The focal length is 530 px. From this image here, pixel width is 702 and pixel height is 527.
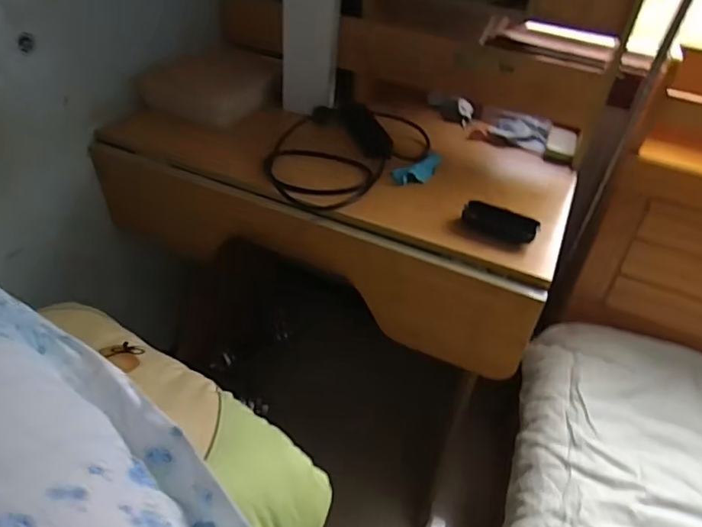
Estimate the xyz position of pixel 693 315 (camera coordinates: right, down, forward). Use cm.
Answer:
(66.0, 9.9, 100.6)

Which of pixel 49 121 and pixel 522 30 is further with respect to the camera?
pixel 522 30

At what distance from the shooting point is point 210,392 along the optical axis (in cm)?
58.5

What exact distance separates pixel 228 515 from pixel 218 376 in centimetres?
109.0

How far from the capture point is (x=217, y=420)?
541mm

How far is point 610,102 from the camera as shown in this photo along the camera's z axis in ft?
3.00

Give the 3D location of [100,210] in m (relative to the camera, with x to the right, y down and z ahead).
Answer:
(-0.460, -0.097, 0.969)

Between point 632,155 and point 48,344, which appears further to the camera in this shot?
point 632,155

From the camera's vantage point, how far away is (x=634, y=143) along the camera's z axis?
0.93m

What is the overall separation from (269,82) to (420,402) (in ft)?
2.69

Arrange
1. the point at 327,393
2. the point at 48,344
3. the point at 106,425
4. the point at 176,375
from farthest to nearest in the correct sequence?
the point at 327,393
the point at 176,375
the point at 48,344
the point at 106,425

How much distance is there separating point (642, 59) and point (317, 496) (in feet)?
2.76

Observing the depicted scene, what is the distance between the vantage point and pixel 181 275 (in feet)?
3.80

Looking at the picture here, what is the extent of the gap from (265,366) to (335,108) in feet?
2.35

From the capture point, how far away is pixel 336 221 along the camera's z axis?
804 mm

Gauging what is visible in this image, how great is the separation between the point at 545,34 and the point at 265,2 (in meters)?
0.58

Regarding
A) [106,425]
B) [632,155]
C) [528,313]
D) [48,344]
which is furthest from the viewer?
[632,155]

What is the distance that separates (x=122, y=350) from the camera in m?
0.64

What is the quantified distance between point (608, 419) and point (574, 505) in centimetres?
17.8

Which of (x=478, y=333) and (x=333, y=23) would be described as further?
(x=333, y=23)

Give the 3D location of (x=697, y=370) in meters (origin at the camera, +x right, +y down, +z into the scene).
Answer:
(0.645, 0.198, 0.972)

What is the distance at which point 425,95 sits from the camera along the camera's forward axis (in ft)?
3.79

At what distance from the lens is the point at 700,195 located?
919 mm
